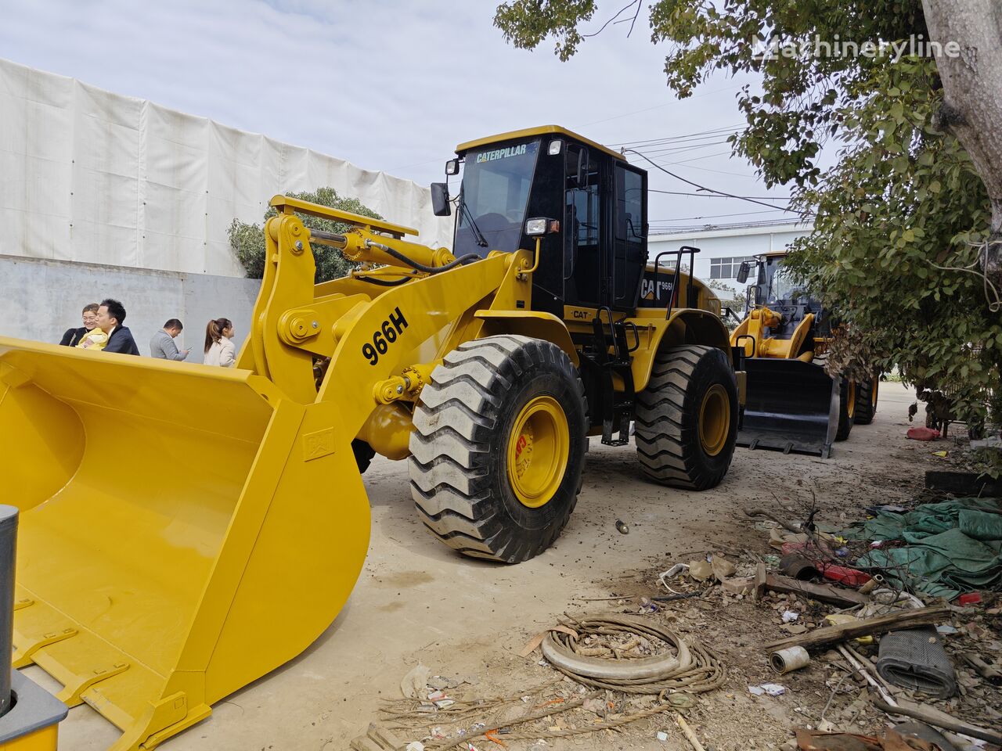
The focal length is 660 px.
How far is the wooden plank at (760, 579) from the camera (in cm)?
378.5
